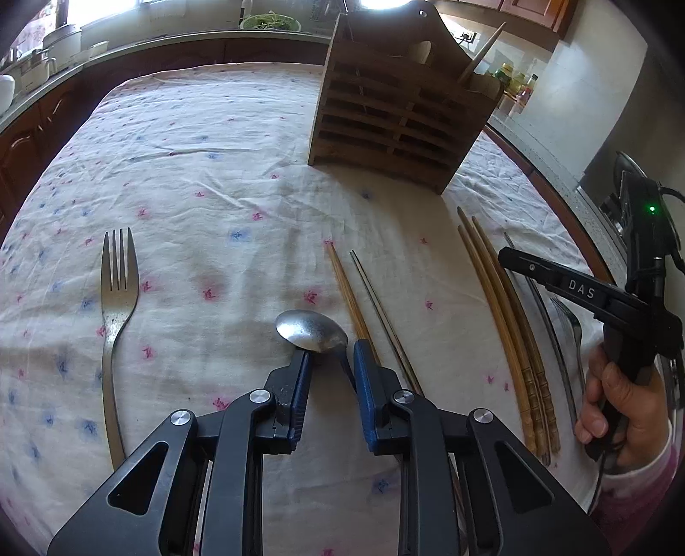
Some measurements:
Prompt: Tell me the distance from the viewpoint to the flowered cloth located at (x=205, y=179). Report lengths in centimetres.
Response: The depth is 17.8 cm.

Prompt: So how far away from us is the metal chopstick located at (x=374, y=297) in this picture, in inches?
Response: The camera is 6.1 in from the metal chopstick located at (x=374, y=297).

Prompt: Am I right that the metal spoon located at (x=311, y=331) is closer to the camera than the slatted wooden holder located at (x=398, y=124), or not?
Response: yes

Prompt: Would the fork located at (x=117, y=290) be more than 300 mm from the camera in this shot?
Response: no

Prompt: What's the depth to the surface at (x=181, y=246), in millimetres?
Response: The camera is 142 mm from the surface at (x=181, y=246).

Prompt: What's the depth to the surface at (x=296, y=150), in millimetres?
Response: About 226 mm.

